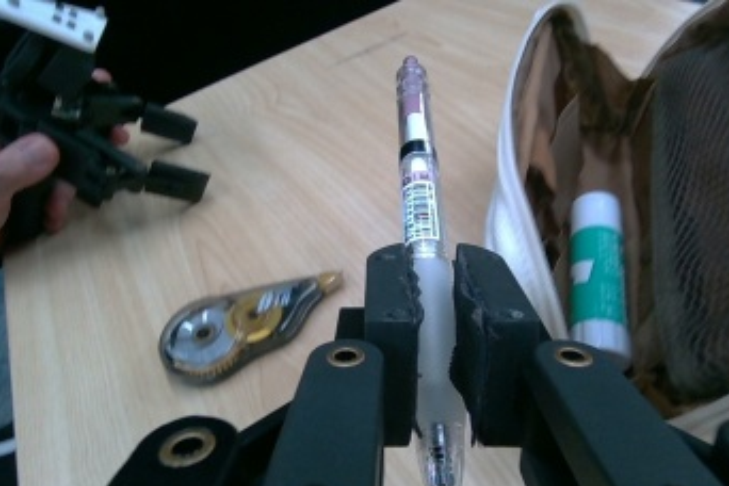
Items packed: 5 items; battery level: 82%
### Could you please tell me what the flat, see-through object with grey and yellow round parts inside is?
It is a correction tape dispenser.

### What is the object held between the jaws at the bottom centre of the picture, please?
A clear pen

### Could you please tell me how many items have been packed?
5 items

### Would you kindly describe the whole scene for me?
A black gripper is holding a clear pen above a light wooden table, with a correction tape dispenser lying to the left. On the right is an open pouch with a green-and-white glue stick inside. At the upper left, a hand is holding another black gripper.

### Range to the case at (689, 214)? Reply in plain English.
Depth: 190 millimetres.

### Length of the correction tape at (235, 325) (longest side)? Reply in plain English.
Looks like 103 millimetres.

